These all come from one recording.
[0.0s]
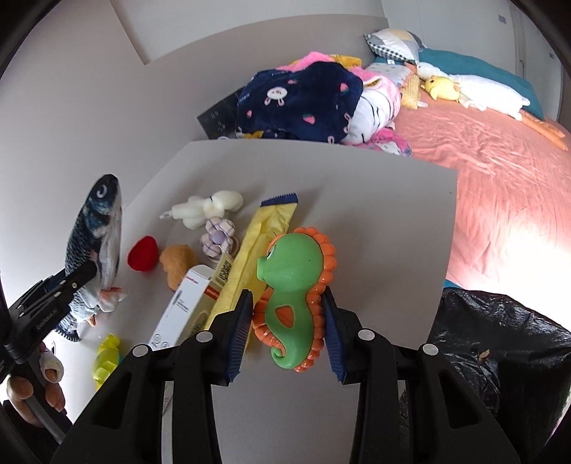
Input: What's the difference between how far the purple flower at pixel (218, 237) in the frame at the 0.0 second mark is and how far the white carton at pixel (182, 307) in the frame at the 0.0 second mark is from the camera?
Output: Approximately 49 millimeters
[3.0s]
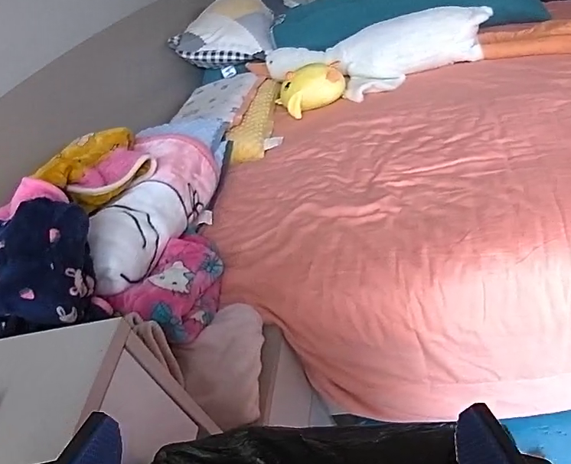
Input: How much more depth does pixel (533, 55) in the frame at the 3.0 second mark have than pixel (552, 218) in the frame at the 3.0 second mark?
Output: Approximately 508 millimeters
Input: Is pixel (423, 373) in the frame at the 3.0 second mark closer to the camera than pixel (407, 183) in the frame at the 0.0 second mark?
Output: No
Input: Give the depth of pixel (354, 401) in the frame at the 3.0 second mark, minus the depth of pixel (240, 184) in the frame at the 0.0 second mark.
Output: 620 millimeters
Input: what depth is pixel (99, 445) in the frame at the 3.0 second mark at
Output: Approximately 94 millimeters
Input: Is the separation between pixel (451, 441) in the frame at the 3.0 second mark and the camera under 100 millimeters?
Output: No
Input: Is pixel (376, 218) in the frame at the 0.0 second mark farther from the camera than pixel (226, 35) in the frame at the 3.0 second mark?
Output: No
